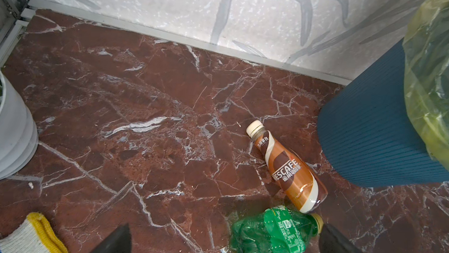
1. need width of the labelled bottle at (295,177)
A: 0.096 metres B: 0.052 metres C: 0.174 metres D: 0.317 metres
B
2. How far are the labelled bottle at (295,177) and the green bottle at (271,237) from each other?
A: 0.093 metres B: 0.053 metres
A
3. How far back from the lens is the green bottle at (271,237)?
A: 0.299 metres B: 0.509 metres
A
4. Depth reading at the labelled bottle at (295,177)?
A: 0.332 metres B: 0.203 metres C: 0.076 metres D: 0.124 metres
A
